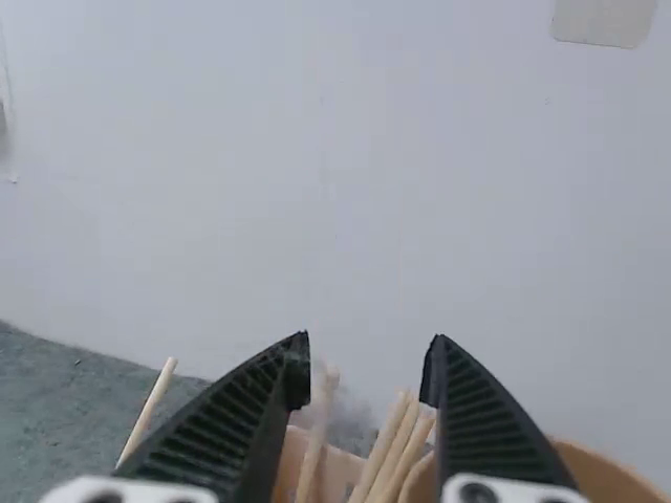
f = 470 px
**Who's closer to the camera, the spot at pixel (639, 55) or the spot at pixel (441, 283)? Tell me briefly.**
I'd say the spot at pixel (639, 55).

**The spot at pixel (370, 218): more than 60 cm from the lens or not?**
Nope

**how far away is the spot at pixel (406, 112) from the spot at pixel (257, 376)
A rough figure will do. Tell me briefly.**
27 cm

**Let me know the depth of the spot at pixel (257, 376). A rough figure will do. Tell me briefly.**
The depth is 11 cm.

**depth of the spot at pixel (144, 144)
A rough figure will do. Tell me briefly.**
42 cm or so.

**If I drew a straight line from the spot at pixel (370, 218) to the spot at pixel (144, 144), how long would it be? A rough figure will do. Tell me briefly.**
It comes to 21 cm.

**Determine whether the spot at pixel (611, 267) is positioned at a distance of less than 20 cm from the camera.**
Nope

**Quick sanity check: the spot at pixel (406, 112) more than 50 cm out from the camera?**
Nope

